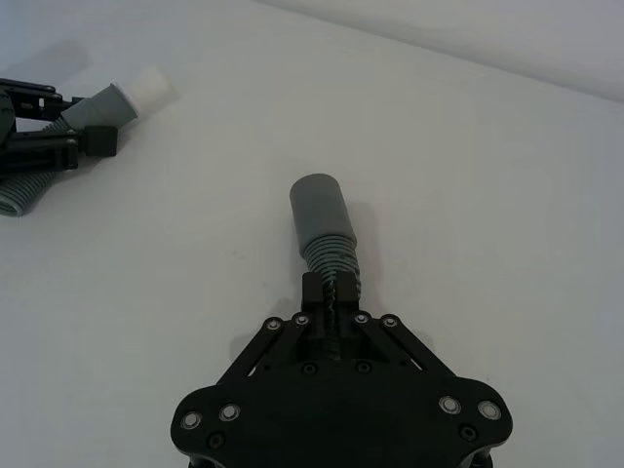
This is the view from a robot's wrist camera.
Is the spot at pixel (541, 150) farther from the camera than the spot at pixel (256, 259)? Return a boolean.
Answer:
true
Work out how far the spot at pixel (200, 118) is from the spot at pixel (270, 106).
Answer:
2.2 inches
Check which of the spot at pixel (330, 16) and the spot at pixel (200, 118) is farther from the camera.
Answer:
the spot at pixel (330, 16)
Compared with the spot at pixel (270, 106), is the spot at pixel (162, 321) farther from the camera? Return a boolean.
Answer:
false
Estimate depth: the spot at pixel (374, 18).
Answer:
14.3 inches
